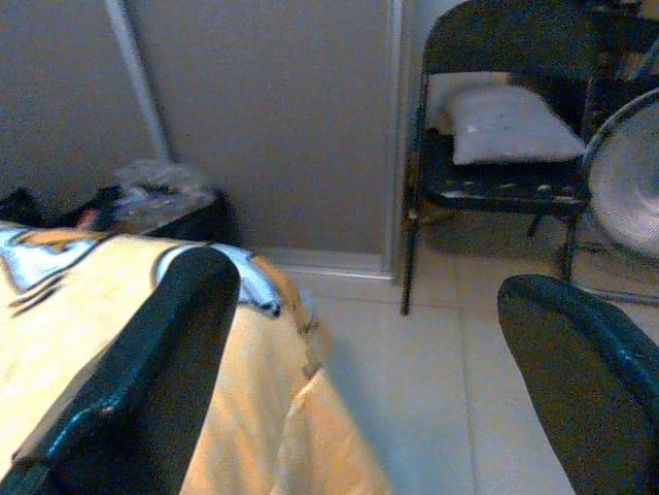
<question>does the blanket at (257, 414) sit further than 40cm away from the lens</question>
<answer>No</answer>
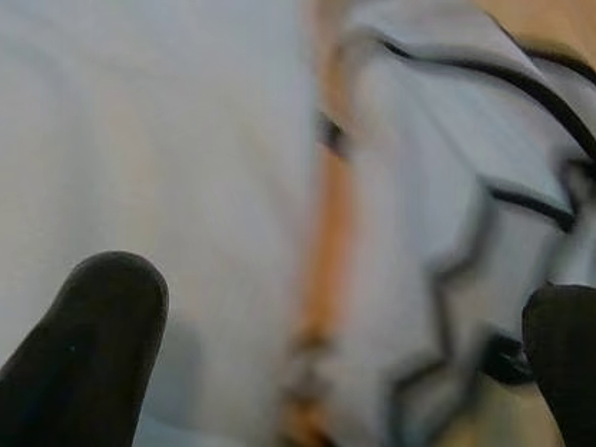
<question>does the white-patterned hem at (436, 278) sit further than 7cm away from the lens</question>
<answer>Yes</answer>
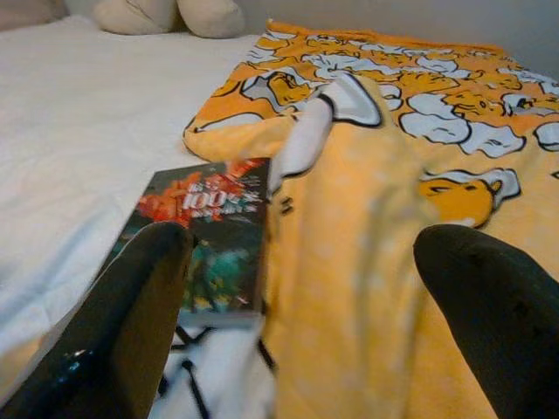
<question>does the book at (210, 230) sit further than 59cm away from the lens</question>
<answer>No</answer>
